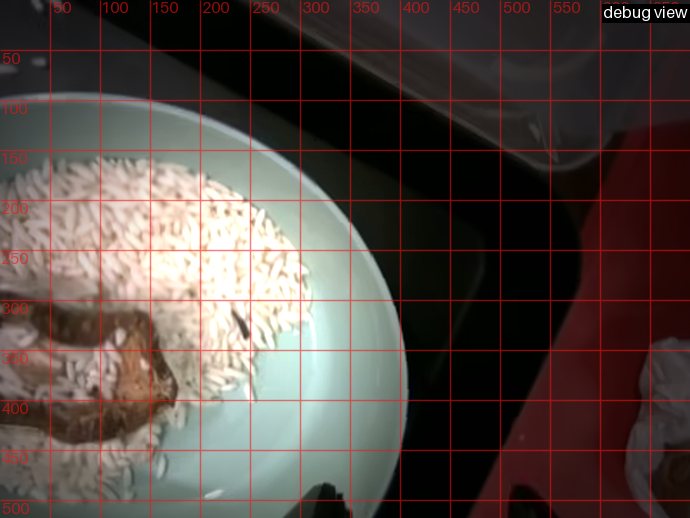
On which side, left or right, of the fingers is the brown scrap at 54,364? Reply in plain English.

Left, I think.

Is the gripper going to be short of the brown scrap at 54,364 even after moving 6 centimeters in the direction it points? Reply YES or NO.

NO

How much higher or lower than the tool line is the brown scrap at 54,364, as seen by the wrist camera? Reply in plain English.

1.2 centimeters up.

